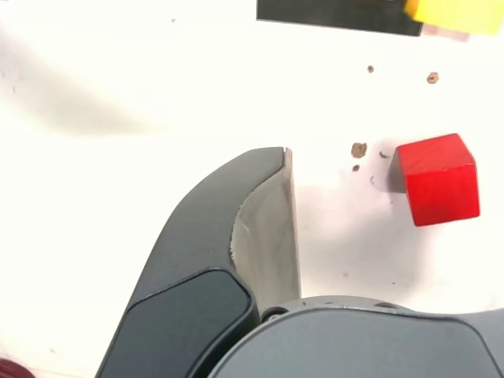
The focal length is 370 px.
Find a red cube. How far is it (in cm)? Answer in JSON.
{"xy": [436, 166], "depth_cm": 21.3}
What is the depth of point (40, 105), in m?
0.271
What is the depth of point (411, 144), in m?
0.244
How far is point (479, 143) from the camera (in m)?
0.242
